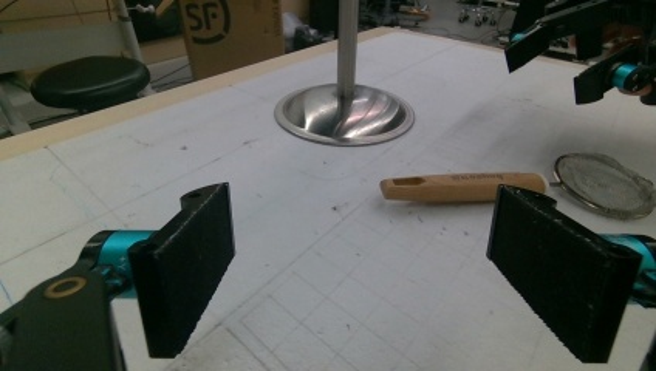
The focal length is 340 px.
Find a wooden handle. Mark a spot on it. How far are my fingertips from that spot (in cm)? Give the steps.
Where the fingertips would meet: at (356, 207), depth ~ 11.4 cm
Wooden handle: at (444, 189), depth ~ 23.6 cm
Ahead = object depth - fingertip depth = 23.6 - 11.4 = 12.2 cm
Right of the fingertips ~ 7.2 cm
Down from the fingertips ~ -0.5 cm
Distance = sqrt(ahead**2 + right**2 + down**2) = sqrt(12.2**2 + 7.2**2 + (-0.5)**2) = 14.2 cm
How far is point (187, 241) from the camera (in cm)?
7.3
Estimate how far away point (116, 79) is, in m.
0.973
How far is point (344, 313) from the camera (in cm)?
17.8
